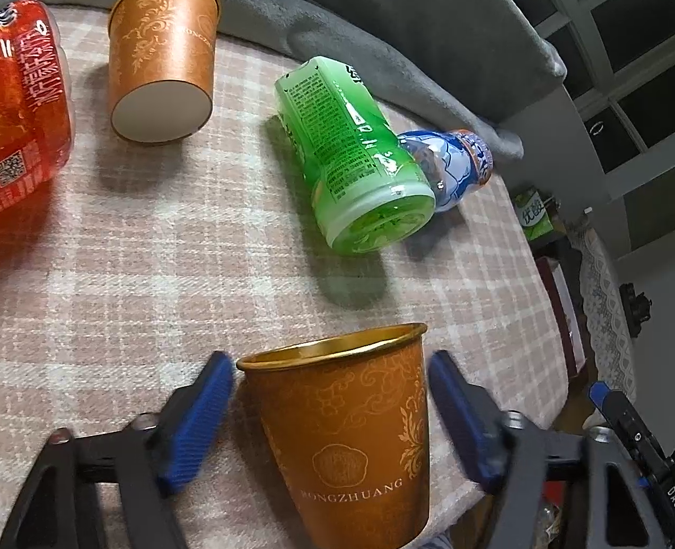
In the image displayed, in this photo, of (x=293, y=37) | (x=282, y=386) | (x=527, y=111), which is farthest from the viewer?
(x=527, y=111)

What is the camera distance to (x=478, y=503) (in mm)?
194

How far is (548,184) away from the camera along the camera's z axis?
672 mm

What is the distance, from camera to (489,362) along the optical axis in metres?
0.253

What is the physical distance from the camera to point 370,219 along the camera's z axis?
6.23 inches

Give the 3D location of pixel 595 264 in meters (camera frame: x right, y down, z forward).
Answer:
(0.912, -0.031, 0.886)

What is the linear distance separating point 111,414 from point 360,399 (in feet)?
0.313

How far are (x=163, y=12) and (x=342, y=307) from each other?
189mm

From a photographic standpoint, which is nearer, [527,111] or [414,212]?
[414,212]

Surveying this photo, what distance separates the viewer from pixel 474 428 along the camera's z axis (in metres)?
0.075

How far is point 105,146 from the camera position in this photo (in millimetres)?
129

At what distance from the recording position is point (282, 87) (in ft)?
0.591

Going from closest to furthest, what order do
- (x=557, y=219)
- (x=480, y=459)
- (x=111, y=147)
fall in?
(x=480, y=459) < (x=111, y=147) < (x=557, y=219)

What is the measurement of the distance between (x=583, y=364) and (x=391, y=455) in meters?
0.867

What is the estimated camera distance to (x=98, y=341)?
0.336 ft

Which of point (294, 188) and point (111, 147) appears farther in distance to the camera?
point (294, 188)

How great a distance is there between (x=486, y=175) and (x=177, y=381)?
29.4 centimetres

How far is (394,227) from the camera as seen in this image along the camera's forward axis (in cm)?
17.6

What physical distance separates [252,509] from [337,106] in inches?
8.10

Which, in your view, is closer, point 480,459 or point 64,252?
point 480,459

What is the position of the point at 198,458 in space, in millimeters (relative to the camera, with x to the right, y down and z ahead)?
(-39, 52, 76)

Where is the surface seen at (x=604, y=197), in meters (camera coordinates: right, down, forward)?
(0.865, -0.245, 0.772)

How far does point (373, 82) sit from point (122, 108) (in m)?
0.255
